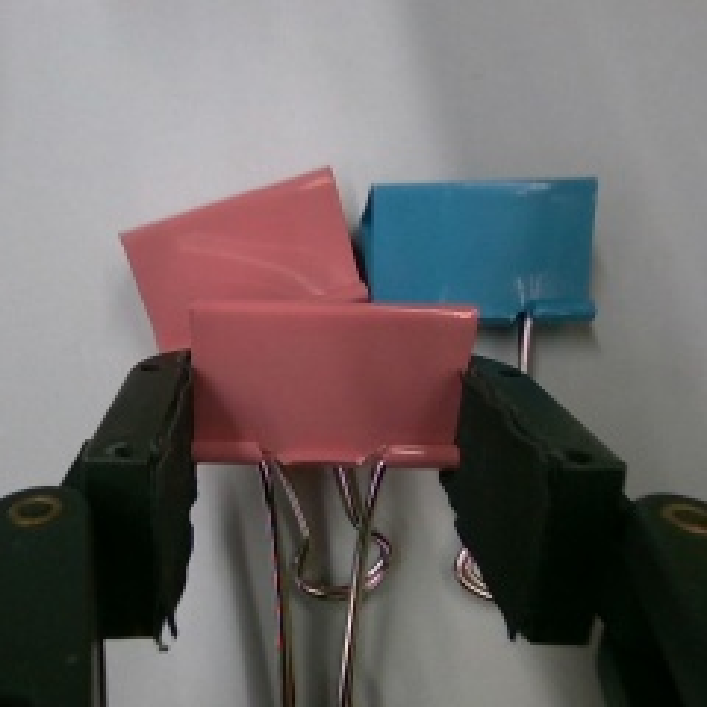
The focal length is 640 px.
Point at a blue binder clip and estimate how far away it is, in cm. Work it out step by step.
Pixel: (481, 243)
Endpoints: (369, 273), (590, 273)
Apparent size = 590 - 369 = 221 px
Real size ≈ 4.1 cm
Distance = focal length · real size / apparent size = 640 · 4.1 / 221 = 11.9 cm
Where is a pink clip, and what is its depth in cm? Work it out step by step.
Pixel: (257, 245)
Endpoints: (144, 293), (347, 232)
Apparent size = √((347 - 144)² + (293 - 232)²) = 212 px
Real size ≈ 3.9 cm
Distance = focal length · real size / apparent size = 640 · 3.9 / 212 = 11.8 cm
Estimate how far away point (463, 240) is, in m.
0.117
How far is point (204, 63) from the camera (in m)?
0.154
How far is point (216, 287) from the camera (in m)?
0.111
